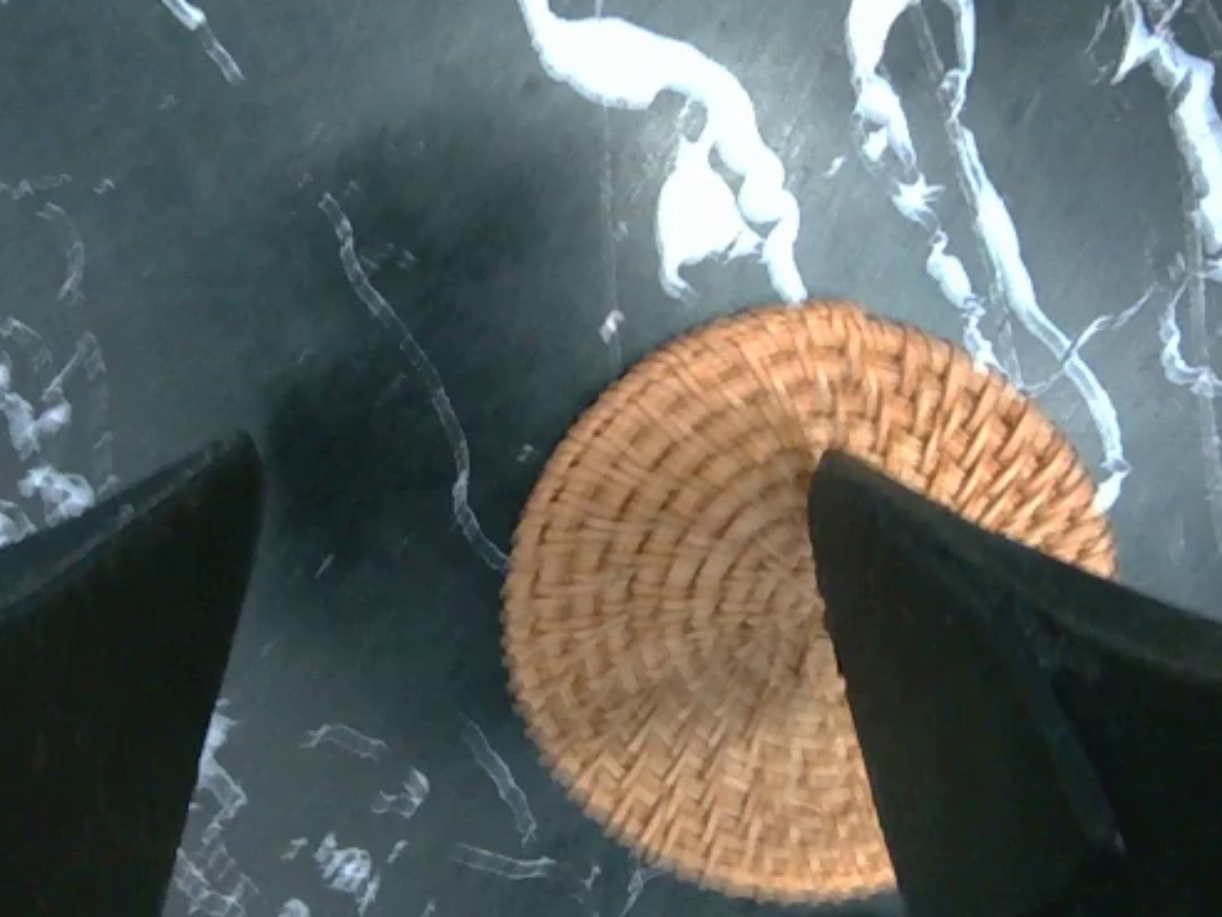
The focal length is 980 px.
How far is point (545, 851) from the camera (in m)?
0.167
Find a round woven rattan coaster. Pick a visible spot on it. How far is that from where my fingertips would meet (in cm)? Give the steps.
Where the fingertips would meet: pixel (528, 471), depth ≈ 14.9 cm
Round woven rattan coaster: pixel (758, 615), depth ≈ 15.6 cm
Ahead = object depth - fingertip depth = 15.6 - 14.9 = 0.7 cm
Right of the fingertips ≈ 3.7 cm
Down from the fingertips ≈ 2.4 cm
Straight-line distance = √(ahead² + right² + down²) = √(0.7² + 3.7² + 2.4²) = 4.5 cm
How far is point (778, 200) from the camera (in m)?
0.154
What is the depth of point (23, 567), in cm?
9.4
